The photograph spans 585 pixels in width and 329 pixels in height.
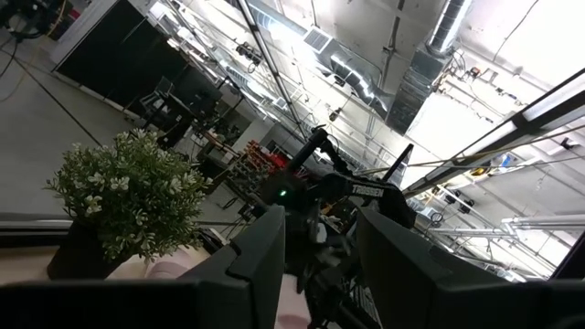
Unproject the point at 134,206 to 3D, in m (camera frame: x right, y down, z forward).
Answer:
(-0.190, 0.046, 0.350)

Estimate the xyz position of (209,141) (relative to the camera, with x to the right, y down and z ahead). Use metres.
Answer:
(-1.266, -0.391, 4.393)

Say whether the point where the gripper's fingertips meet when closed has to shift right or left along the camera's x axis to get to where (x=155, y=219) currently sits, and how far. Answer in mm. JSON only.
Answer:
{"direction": "left", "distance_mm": 182}

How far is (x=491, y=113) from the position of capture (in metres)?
2.84

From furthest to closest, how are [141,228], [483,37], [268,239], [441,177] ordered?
[441,177] > [483,37] > [141,228] > [268,239]

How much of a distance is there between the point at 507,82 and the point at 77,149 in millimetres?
3038

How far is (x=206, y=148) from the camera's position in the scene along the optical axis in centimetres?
439.5

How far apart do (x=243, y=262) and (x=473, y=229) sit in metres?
5.05

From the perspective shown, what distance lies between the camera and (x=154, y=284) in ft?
0.11

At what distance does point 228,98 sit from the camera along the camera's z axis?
4785 mm

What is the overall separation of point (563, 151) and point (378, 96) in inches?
72.26

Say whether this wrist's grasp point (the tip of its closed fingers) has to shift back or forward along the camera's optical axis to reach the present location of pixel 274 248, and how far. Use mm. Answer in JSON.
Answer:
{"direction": "back", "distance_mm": 33}

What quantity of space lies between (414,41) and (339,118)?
2153 millimetres

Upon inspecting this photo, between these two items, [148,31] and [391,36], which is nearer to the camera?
[391,36]

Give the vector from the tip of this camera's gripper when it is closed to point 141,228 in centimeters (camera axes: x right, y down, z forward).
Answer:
(-19.1, 5.2, 23.7)

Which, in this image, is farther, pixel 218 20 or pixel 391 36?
pixel 218 20

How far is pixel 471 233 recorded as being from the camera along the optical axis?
4330mm

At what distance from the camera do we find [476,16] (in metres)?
2.18

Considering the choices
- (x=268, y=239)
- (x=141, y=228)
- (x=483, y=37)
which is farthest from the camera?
(x=483, y=37)

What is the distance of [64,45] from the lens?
3.66 metres

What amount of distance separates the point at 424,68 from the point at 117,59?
12.473 feet

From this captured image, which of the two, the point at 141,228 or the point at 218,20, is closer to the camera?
the point at 141,228

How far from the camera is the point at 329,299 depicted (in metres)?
0.67

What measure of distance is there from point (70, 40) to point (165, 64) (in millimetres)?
1108

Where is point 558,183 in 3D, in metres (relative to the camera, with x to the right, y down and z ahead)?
(2.785, 0.166, 3.098)

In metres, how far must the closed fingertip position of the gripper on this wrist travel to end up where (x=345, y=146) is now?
4.94

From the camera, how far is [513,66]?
233.0 centimetres
